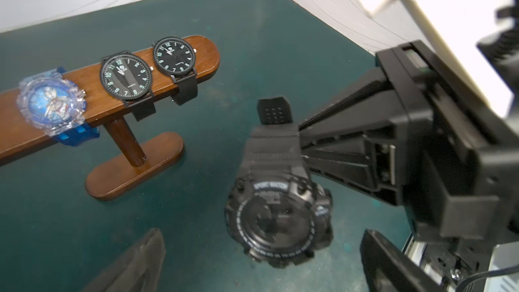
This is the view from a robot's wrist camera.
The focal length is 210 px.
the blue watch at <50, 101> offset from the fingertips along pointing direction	8.5 centimetres
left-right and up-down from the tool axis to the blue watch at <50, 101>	left: 15.7 centimetres, up: 2.9 centimetres
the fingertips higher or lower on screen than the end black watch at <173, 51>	lower
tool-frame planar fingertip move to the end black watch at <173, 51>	left: 8.7 centimetres, up: 5.1 centimetres
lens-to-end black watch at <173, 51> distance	21.2 centimetres
